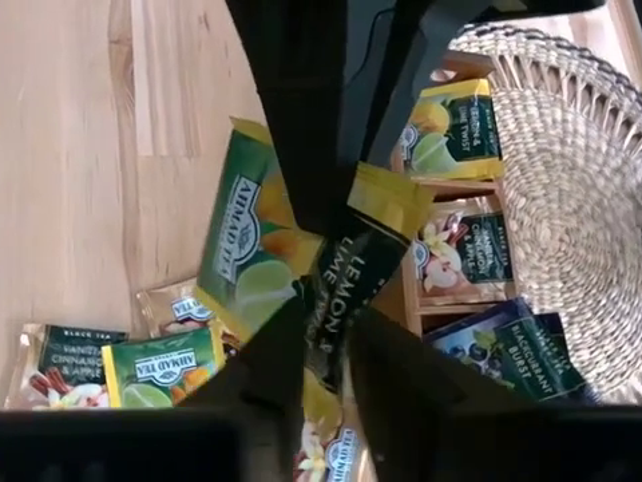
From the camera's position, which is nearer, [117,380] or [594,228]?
[117,380]

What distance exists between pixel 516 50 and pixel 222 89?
0.863 ft

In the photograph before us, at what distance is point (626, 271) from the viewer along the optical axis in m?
0.372

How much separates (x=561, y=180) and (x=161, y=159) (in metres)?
0.316

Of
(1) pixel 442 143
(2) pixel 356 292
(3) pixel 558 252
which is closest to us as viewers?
(2) pixel 356 292

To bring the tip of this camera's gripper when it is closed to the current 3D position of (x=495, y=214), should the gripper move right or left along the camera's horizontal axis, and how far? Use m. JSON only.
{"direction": "right", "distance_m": 0.105}

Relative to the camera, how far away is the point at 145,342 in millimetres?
237

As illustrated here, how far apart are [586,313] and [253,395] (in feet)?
1.179

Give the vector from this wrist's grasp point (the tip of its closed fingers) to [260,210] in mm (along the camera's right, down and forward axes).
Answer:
(-20, -27, 10)

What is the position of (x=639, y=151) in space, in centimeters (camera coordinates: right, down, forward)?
(28.8, -8.0, 41.0)

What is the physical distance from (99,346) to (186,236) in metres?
0.080

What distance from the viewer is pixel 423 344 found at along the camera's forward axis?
0.268ft

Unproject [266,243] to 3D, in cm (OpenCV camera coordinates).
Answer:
(-1.5, 0.1, 11.9)

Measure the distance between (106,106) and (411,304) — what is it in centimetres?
22.3

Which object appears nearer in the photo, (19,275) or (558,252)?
(19,275)

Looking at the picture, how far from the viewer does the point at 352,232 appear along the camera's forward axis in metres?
0.104

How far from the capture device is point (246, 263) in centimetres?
12.3

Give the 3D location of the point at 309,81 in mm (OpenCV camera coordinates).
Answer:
(-3, -34, 92)

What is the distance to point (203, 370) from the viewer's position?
0.798 ft

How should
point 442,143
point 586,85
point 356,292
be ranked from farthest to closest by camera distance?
point 586,85
point 442,143
point 356,292

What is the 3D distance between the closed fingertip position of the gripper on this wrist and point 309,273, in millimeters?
12

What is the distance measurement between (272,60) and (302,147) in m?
0.020

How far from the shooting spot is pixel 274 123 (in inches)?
4.03

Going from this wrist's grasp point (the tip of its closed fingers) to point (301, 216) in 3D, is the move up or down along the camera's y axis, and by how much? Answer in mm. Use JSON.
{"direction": "up", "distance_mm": 25}

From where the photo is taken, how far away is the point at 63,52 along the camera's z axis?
0.866 feet

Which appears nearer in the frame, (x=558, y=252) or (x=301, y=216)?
(x=301, y=216)

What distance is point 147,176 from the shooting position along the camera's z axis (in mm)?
265
